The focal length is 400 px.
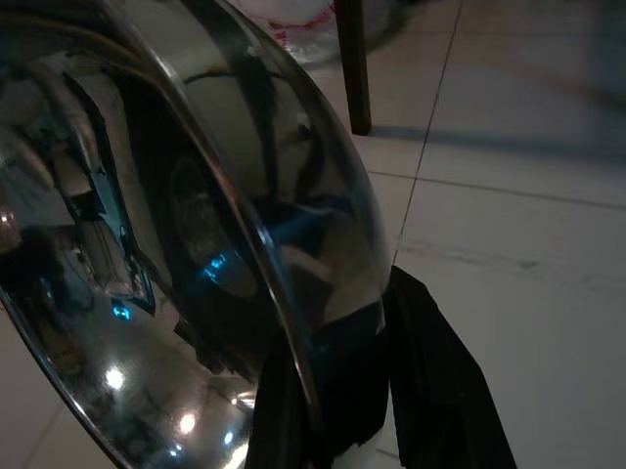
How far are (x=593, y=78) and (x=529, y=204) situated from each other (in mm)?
402

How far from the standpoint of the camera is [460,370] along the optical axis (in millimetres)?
67

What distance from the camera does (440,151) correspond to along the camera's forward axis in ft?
2.93

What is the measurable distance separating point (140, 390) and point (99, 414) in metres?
0.02

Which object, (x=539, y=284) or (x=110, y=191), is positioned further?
(x=539, y=284)

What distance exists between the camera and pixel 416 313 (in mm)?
75

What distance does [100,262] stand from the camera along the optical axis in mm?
182

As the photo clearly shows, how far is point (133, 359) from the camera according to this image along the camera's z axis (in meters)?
0.19

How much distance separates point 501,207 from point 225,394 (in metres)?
0.76

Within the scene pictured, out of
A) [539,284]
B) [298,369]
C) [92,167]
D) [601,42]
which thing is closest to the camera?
[298,369]

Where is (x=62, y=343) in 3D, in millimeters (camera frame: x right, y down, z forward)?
(-118, 53, 186)

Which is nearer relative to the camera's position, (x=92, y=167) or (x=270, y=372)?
(x=270, y=372)

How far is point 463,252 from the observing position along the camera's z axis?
0.75 meters

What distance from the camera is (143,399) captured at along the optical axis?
0.591 feet

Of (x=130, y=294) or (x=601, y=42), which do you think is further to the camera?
(x=601, y=42)

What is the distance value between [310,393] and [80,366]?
0.545 feet

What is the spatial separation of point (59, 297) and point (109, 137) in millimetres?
94

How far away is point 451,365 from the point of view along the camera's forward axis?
67 mm

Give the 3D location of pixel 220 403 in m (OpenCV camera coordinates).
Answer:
(-0.040, 0.075, 0.172)

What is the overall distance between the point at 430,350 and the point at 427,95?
1036mm

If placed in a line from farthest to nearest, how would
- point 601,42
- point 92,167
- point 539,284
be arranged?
point 601,42 > point 539,284 > point 92,167

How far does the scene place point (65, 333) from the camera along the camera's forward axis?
18.7cm

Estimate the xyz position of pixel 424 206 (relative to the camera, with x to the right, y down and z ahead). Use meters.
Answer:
(0.229, -0.048, 0.820)
